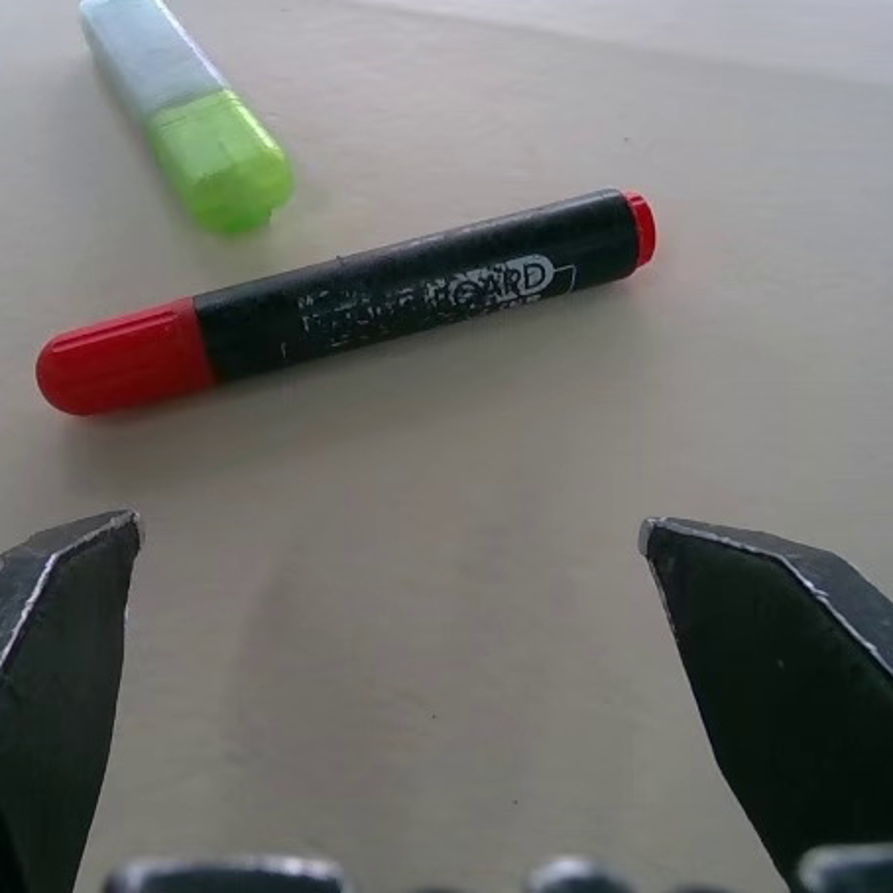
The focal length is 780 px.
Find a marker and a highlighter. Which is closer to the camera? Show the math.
Marker: at (339, 301), depth ≈ 15.2 cm
Highlighter: at (187, 105), depth ≈ 18.3 cm
Depths: 15.2 < 18.3
Closer: marker
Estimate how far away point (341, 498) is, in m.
0.140
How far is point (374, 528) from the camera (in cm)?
13.5
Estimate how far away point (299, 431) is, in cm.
14.9
